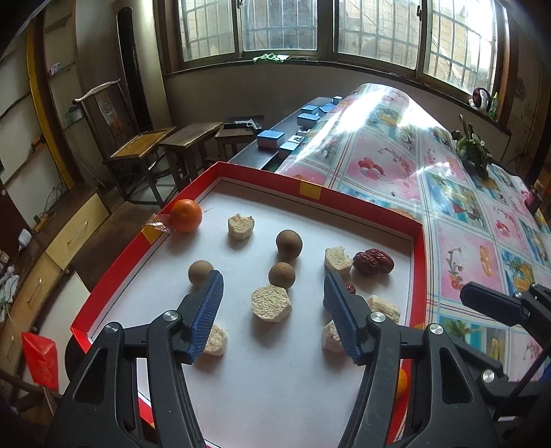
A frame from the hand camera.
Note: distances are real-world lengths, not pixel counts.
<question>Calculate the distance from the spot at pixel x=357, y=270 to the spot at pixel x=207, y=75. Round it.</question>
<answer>1.70 m</answer>
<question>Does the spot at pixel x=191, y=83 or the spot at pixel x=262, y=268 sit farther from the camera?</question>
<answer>the spot at pixel x=191, y=83</answer>
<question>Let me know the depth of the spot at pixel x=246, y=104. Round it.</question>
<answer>1.35 m</answer>
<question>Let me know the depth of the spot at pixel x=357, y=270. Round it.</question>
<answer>0.19 m</answer>
